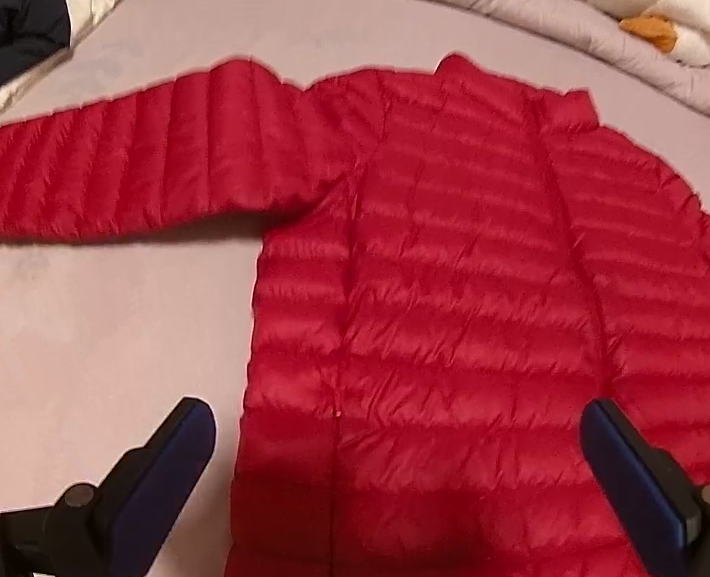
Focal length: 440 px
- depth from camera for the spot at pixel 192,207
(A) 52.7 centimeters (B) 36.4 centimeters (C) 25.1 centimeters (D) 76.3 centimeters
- C
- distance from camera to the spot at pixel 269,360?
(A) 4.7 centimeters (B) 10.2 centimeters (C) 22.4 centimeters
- C
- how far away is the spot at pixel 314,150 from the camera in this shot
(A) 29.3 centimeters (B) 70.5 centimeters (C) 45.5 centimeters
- A
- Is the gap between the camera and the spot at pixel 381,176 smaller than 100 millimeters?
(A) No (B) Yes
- A
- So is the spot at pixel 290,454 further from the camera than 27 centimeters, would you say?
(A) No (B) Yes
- A
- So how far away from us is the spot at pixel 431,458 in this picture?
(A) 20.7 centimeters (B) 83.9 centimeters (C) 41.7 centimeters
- A
